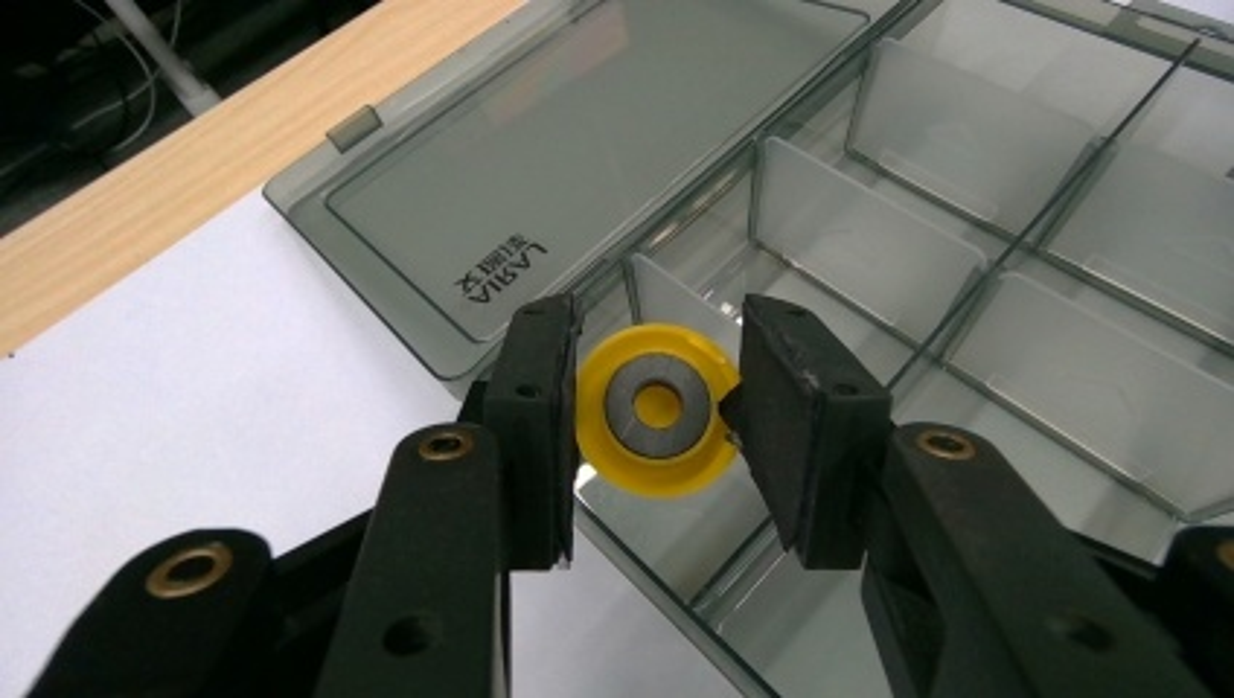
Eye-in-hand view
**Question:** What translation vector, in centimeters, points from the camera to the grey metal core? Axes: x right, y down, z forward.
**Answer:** 0.6, 0.3, 9.6

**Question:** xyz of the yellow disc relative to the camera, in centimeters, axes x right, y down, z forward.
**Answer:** 0.8, 1.8, 9.3

